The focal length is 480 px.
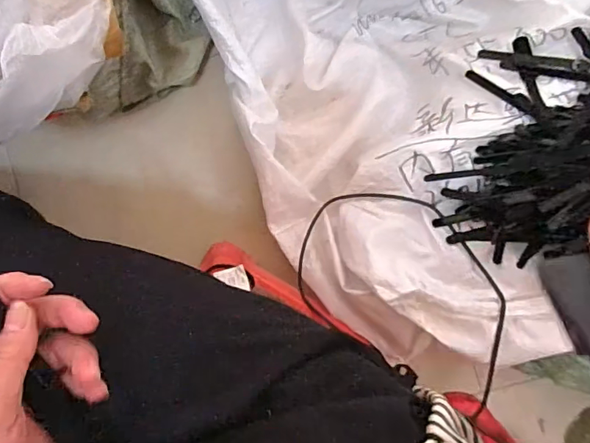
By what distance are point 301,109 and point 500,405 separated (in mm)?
516

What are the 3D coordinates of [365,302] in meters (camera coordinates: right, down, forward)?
(0.081, 0.098, 0.633)

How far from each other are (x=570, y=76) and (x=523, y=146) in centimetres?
10.1

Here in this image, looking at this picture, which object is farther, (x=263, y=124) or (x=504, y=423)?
(x=504, y=423)

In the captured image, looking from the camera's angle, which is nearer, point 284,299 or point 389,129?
point 284,299

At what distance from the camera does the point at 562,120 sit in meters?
0.57

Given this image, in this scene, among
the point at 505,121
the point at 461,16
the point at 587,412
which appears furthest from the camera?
the point at 587,412

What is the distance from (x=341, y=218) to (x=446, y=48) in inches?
10.34

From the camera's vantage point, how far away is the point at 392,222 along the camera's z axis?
63.7cm

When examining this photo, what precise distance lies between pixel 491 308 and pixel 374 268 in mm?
132

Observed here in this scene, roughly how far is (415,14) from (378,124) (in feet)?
0.52

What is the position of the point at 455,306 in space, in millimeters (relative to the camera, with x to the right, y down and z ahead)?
(172, 92, 587)

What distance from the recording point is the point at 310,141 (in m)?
0.71

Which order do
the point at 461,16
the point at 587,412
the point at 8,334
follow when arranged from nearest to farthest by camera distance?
the point at 8,334 → the point at 461,16 → the point at 587,412

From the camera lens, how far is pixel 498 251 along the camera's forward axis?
60.9 centimetres

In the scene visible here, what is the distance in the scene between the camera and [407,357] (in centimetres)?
63.4

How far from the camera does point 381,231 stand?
0.63 meters

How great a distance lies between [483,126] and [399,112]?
0.464ft

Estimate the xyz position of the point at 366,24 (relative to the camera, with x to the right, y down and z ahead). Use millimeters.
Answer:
(99, -285, 696)

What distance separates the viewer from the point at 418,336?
2.053ft

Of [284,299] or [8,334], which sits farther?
[284,299]

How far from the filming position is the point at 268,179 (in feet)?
2.14

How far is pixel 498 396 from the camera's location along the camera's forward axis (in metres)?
0.78
